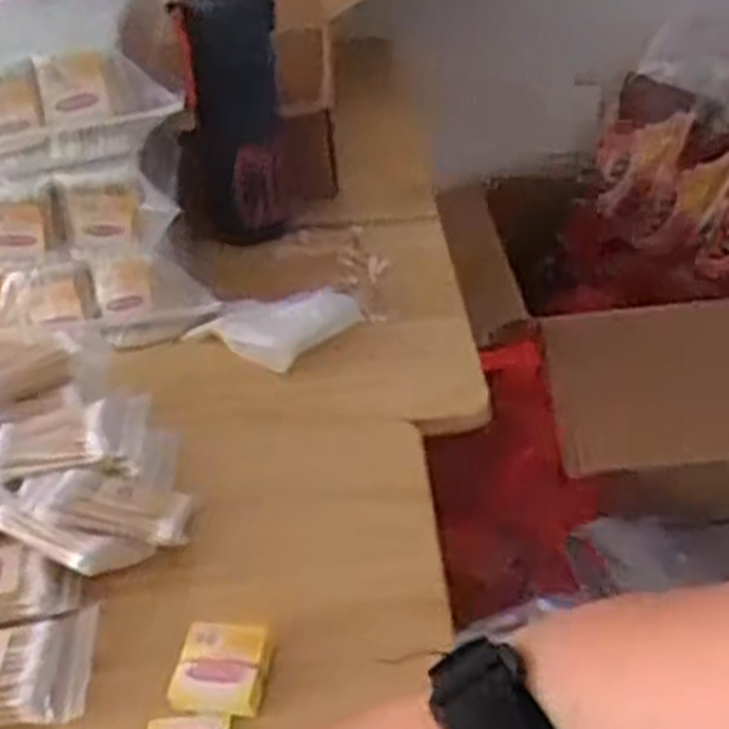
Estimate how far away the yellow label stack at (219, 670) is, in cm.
51.6
